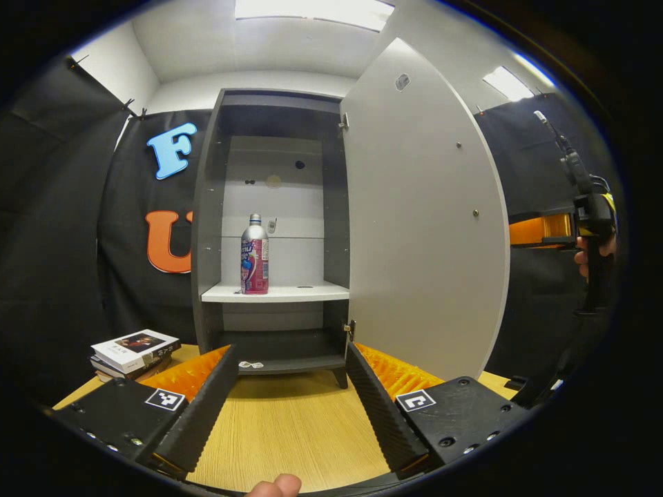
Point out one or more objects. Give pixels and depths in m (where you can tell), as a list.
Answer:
- door [430, 212]: 0.269 m
- table [287, 428]
- grey cabinet [208, 228]: 0.452 m

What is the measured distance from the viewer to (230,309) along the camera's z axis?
2.040 feet

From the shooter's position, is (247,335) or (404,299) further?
(247,335)

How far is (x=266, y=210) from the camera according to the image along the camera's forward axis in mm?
687

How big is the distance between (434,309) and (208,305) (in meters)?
0.460

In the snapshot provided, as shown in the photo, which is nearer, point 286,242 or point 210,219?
point 210,219

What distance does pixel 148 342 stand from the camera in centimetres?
42.7

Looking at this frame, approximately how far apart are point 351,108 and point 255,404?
0.882 meters

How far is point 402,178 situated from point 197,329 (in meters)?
0.502

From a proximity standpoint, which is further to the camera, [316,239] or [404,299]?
[316,239]

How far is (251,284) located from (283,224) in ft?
1.041

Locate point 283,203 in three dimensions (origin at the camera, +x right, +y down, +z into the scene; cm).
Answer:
(-15.7, -17.2, 71.0)

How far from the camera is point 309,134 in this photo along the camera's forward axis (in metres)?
0.691

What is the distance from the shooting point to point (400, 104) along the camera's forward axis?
28.4 cm

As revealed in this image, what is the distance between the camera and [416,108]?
0.252 metres

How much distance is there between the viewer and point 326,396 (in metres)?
0.469

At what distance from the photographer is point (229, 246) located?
24.97 inches

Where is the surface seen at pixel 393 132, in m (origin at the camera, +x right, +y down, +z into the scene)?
(0.113, -0.223, 0.320)
